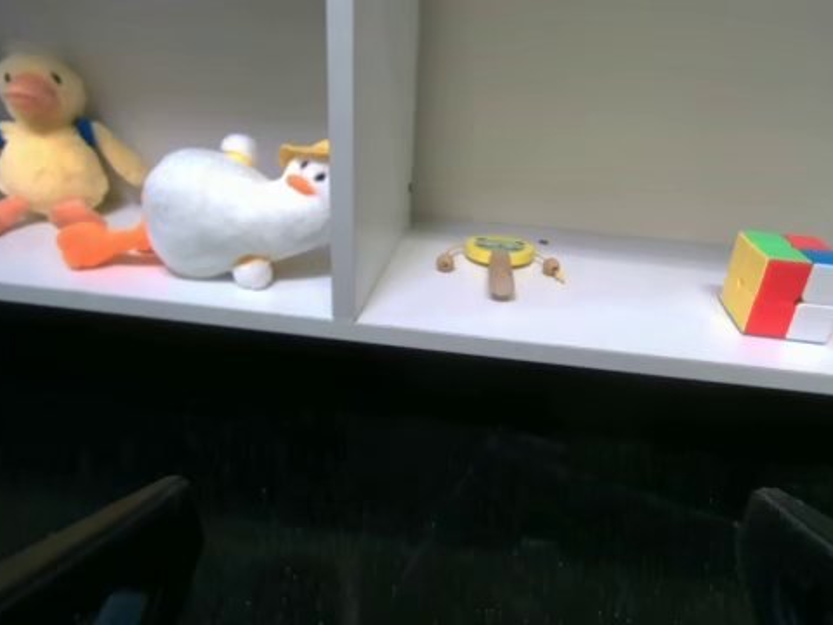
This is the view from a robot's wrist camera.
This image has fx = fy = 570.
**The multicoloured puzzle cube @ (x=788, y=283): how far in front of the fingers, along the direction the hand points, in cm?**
around 22.2 cm

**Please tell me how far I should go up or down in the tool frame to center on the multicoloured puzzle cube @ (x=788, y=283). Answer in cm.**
down by 6.1 cm

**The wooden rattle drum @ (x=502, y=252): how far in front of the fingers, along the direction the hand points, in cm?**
around 30.4 cm

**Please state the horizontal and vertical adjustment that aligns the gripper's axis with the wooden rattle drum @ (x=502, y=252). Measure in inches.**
right by 0.6 in, down by 3.0 in

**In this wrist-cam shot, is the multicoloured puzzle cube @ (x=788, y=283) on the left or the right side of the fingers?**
right

